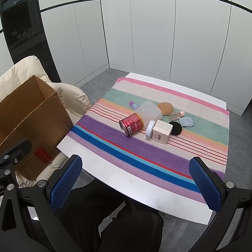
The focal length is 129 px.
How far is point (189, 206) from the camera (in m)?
0.26
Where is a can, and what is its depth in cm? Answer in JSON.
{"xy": [131, 124], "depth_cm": 39.0}
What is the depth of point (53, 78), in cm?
108.5
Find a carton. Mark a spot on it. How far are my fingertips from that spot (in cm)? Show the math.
Where the fingertips would meet: pixel (135, 154), depth ≈ 12.9 cm
Carton: pixel (161, 132), depth ≈ 36.3 cm
Forward = object depth - fingertip depth = 36.3 - 12.9 = 23.4 cm
Right of the fingertips ≈ 7.6 cm
Down from the fingertips ≈ 0.0 cm
Total distance = sqrt(forward^2 + right^2 + down^2) = sqrt(23.4^2 + 7.6^2 + 0.0^2) = 24.6 cm
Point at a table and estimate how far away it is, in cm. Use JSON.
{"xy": [113, 176], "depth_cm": 33.3}
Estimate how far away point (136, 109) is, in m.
0.46
